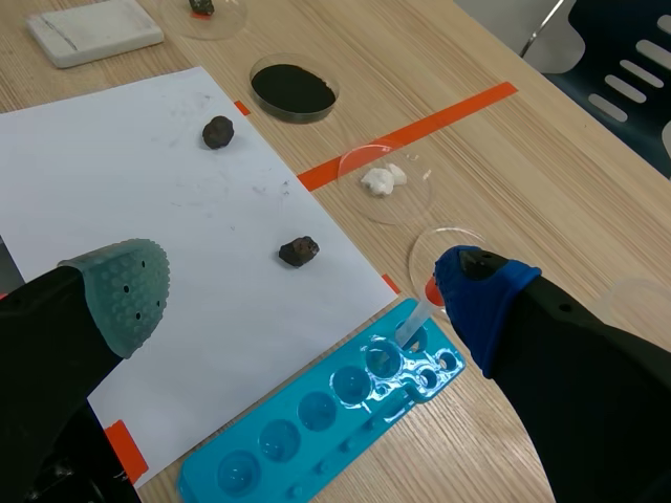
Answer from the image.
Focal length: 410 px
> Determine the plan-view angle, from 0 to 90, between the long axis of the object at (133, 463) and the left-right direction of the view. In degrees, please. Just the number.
53
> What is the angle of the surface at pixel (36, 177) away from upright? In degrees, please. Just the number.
90
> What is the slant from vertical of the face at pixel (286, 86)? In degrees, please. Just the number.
89
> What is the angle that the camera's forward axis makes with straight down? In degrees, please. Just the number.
32
